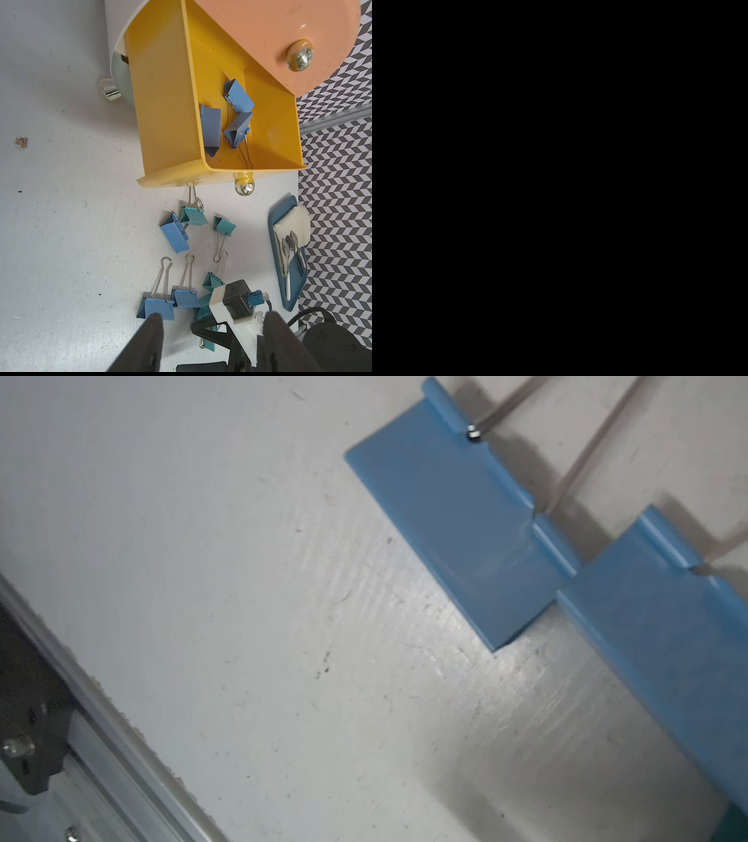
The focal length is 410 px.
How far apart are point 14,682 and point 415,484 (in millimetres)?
213

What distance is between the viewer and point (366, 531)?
11.0 cm

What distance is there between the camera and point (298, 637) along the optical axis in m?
0.129

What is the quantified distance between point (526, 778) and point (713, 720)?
0.044 metres

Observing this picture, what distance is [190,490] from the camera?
146 mm

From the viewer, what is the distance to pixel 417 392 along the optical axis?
0.097 m

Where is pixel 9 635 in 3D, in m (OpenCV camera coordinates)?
(-0.156, 0.012, 0.218)

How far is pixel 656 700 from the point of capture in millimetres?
63

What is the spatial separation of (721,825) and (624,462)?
7.2cm

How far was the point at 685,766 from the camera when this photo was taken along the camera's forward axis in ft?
0.239

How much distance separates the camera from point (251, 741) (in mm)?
149

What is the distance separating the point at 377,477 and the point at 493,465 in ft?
0.082

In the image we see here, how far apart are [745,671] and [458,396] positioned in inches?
3.05

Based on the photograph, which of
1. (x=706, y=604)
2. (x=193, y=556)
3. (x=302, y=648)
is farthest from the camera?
(x=193, y=556)

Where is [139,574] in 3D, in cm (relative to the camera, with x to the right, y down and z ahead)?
(-8.2, -1.1, 16.9)

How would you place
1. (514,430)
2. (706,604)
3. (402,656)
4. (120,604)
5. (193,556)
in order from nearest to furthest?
(706,604)
(514,430)
(402,656)
(193,556)
(120,604)

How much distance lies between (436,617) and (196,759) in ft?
0.383

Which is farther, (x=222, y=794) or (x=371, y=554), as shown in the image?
(x=222, y=794)

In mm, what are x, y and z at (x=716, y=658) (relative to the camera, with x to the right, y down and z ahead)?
(61, 8, 62)

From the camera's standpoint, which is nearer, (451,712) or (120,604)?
(451,712)

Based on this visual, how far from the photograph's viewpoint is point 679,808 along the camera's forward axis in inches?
2.91

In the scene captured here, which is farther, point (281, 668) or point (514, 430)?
point (281, 668)

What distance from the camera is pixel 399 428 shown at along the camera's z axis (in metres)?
0.092
